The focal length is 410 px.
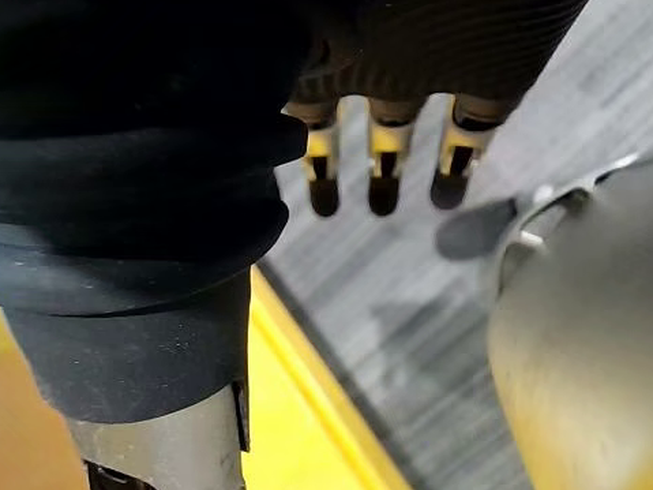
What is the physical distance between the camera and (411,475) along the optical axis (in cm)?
51.8

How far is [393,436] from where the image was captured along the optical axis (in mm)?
525

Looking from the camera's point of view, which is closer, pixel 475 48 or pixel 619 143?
pixel 475 48

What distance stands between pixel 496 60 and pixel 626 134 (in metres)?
0.512

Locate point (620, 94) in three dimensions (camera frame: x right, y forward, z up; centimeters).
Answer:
(34.6, 48.3, 17.6)

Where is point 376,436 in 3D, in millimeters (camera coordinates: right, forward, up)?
(66, 528, -251)

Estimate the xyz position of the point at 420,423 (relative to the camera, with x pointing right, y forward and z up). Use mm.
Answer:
(121, 518, -230)

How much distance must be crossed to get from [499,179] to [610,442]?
0.475 metres

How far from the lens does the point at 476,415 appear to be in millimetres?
500

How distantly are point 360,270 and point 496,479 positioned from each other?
306 mm

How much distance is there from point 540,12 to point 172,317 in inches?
3.35

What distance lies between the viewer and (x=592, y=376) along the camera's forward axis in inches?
3.74

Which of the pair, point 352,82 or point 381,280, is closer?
point 352,82

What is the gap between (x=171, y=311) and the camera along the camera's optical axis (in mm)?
64

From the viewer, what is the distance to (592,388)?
92mm

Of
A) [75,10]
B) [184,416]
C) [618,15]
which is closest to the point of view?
[75,10]

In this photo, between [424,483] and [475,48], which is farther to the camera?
[424,483]

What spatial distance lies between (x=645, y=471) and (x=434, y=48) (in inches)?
3.46

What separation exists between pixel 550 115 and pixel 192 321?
1.807ft

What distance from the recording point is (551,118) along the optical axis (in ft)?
1.641

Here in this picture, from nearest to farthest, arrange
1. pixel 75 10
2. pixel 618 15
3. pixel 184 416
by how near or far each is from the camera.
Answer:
pixel 75 10 → pixel 184 416 → pixel 618 15

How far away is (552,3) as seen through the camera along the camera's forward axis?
76 millimetres

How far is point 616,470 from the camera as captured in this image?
0.074m
